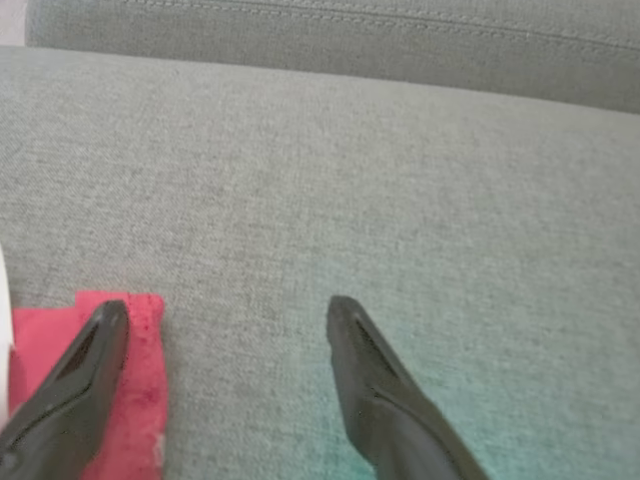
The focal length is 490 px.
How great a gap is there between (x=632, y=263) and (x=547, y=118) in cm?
8.6

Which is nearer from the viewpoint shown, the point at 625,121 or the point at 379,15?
the point at 625,121

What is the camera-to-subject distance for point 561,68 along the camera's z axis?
339mm

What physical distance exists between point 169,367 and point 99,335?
1.12 inches

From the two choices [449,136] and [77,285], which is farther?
[449,136]

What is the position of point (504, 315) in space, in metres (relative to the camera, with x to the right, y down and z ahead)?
(0.048, 0.020, 0.140)

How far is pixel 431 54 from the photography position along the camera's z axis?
335 mm

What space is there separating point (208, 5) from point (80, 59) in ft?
0.426

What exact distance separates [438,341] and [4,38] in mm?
986

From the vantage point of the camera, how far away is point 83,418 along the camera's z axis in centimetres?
7.3

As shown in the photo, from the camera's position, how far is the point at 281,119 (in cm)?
19.3

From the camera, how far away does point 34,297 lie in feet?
0.384

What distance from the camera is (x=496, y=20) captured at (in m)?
0.332

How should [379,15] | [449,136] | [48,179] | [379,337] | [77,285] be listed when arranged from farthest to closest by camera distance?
1. [379,15]
2. [449,136]
3. [48,179]
4. [77,285]
5. [379,337]

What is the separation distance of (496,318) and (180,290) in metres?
0.084

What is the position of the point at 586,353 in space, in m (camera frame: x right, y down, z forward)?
(0.066, 0.029, 0.137)

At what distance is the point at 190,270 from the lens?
5.17 inches

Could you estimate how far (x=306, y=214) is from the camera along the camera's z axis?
0.505ft

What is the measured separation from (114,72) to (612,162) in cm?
20.1

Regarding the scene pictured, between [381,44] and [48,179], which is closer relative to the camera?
[48,179]

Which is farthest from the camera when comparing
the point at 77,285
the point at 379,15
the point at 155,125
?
the point at 379,15

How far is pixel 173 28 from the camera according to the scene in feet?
1.069

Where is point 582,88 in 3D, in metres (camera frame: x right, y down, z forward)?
(0.159, -0.093, 0.344)
